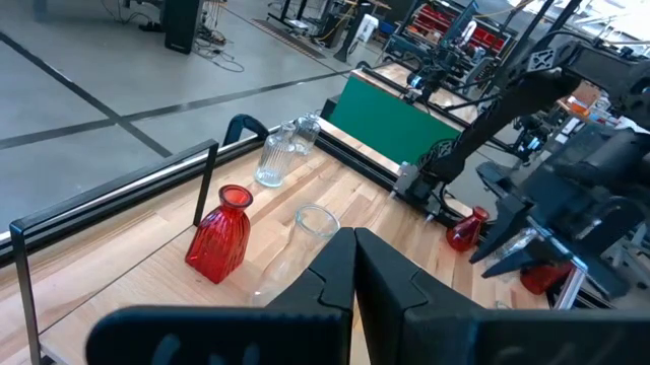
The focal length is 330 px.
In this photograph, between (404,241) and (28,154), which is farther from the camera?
(28,154)

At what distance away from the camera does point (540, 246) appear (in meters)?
0.342

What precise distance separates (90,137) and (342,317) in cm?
226.2

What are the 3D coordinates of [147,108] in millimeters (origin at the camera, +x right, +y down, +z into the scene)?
(-1261, -539, 2300)

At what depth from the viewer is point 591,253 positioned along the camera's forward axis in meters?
0.319

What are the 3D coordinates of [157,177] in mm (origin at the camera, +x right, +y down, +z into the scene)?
(-276, -12, 535)

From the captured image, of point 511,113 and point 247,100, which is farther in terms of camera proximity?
point 247,100

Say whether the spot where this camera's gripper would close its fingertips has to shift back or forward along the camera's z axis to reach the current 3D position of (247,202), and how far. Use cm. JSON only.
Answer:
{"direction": "forward", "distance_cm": 24.8}

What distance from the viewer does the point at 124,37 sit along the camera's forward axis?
307.6 cm

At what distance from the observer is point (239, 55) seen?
12.859ft

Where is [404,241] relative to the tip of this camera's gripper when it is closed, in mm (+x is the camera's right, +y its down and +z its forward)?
(153, 100, 582)

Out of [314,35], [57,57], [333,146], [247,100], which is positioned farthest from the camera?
[314,35]

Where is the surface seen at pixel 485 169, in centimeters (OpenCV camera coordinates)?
(19.4, -1.9, 40.1)

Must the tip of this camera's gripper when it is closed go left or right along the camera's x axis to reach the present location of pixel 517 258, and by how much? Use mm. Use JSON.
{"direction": "right", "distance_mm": 199}

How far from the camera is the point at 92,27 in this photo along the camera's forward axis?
2962 mm

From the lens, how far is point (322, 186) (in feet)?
2.426

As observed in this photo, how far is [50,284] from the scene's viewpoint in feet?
1.175

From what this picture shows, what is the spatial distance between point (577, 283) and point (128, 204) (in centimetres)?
87.3

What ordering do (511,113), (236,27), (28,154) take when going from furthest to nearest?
(236,27), (28,154), (511,113)

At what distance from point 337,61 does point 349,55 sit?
0.226 m

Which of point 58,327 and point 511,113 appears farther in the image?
point 511,113

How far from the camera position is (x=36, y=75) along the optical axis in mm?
2092

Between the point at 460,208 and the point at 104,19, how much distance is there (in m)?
3.837

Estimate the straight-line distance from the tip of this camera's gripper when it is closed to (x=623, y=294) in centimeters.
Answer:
31.5

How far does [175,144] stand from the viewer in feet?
6.883

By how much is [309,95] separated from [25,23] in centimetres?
249.5

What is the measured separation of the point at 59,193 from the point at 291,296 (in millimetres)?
1847
